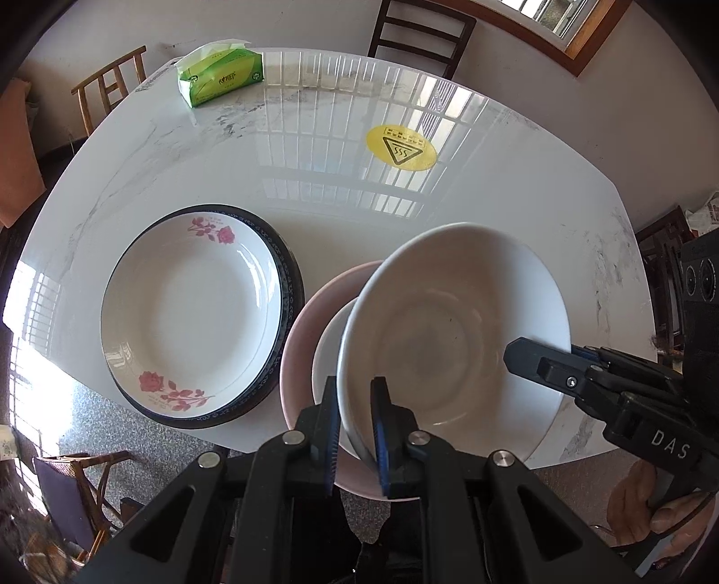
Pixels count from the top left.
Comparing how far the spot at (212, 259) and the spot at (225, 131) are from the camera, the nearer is the spot at (212, 259).
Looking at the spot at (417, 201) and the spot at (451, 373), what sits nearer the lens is the spot at (451, 373).
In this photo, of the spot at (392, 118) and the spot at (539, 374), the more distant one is the spot at (392, 118).
